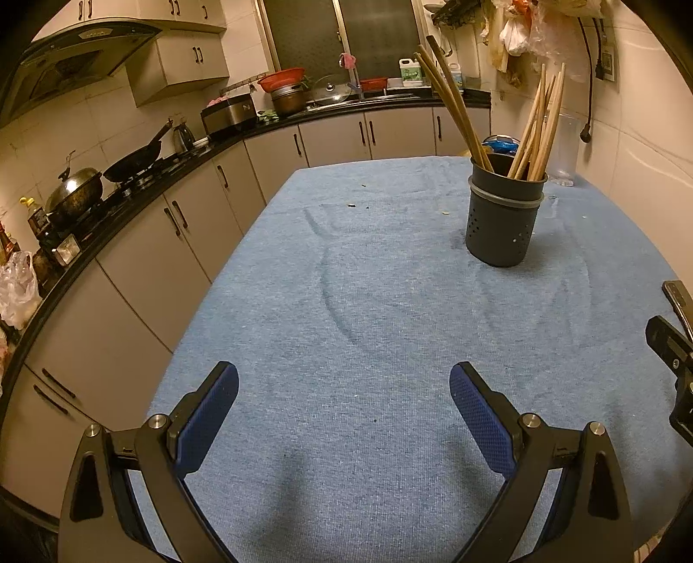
What's the depth to the dark grey perforated utensil holder at pixel (502, 216)? 22 centimeters.
Measure the straight-line distance from point (466, 169) to the dark grey perforated utensil holder at pixel (502, 216). 30 centimeters.
Depth-wise, which is further back, the blue tablecloth at pixel (368, 303) or point (359, 143)? Point (359, 143).
